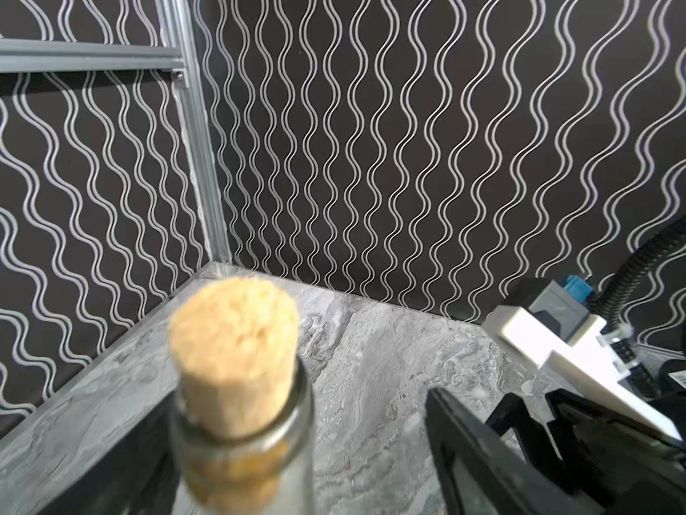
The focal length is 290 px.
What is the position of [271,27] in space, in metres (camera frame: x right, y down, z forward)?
(-0.118, -0.350, 0.441)

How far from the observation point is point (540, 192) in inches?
17.67

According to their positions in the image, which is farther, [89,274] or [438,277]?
[438,277]

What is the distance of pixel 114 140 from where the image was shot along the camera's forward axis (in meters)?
0.424

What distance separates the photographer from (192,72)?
505 millimetres

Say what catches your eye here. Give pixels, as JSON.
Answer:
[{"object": "cork", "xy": [233, 353]}]

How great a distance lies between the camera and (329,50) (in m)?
0.434

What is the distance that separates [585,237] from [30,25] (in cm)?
78.5

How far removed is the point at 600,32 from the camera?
34.8cm

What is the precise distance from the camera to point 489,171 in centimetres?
45.3

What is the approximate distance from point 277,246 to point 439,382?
41.3 cm

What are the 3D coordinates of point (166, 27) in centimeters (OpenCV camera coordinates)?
(-31.4, -38.3, 46.2)

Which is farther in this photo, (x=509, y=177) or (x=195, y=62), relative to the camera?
(x=195, y=62)

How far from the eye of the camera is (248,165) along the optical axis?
1.907ft

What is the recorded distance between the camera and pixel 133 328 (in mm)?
480

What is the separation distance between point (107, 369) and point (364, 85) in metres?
0.570

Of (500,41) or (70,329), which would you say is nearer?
(500,41)

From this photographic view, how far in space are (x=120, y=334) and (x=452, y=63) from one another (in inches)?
26.63
